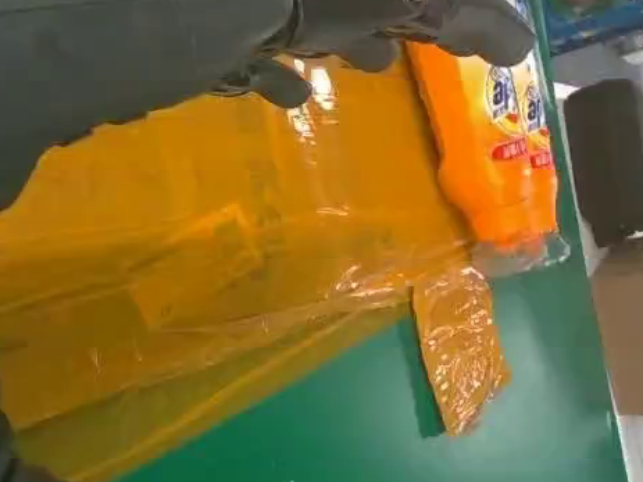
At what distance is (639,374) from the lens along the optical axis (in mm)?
780

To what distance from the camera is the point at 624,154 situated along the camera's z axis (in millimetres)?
791

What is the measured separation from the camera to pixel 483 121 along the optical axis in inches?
17.74

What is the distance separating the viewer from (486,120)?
0.450 m

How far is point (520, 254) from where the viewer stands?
487mm

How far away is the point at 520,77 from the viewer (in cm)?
48.5

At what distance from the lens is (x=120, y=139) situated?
0.929ft

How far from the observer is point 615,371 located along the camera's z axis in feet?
2.617
